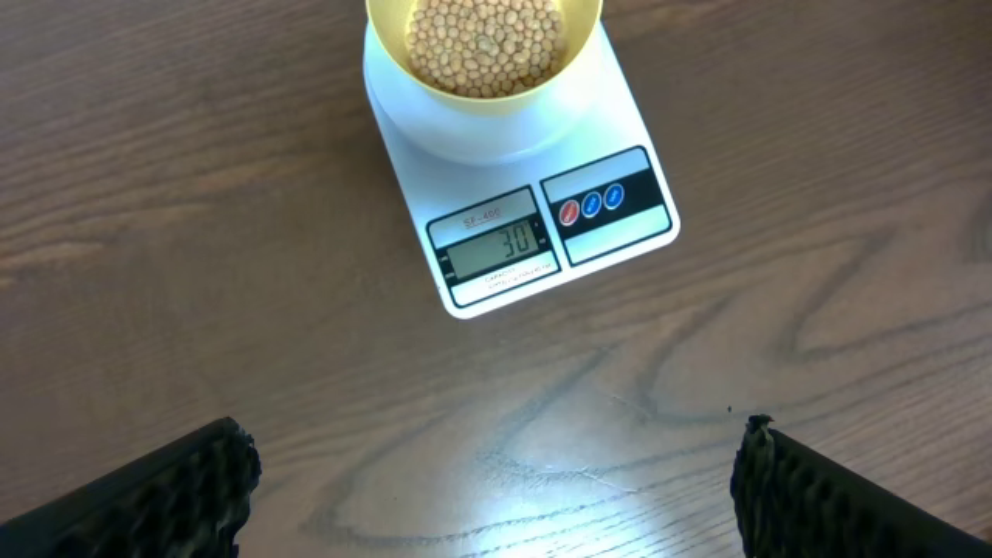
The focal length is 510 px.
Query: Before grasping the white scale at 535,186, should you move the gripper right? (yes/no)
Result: yes
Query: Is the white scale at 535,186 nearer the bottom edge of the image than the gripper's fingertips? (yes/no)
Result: no
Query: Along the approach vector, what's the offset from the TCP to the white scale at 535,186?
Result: 22.6 cm
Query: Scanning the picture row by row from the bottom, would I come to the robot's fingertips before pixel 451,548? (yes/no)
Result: no
